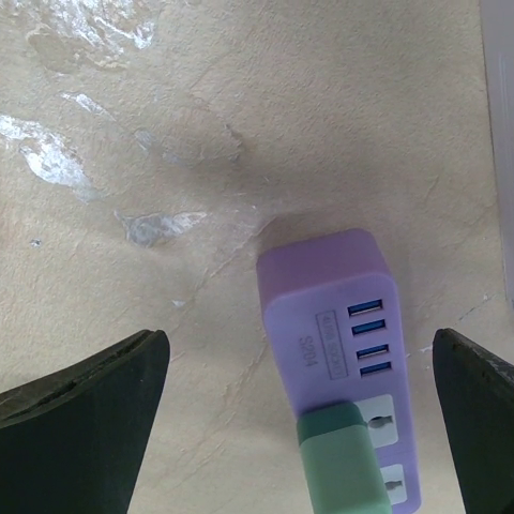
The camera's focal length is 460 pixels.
[request] For a grab at the centre of this view, which way should the robot correct to get the teal plug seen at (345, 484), right or left?
[reply] Right
[request] If this image were projected onto a see-through screen, is the teal plug on the left or right for viewers behind the screen?
[reply] Left
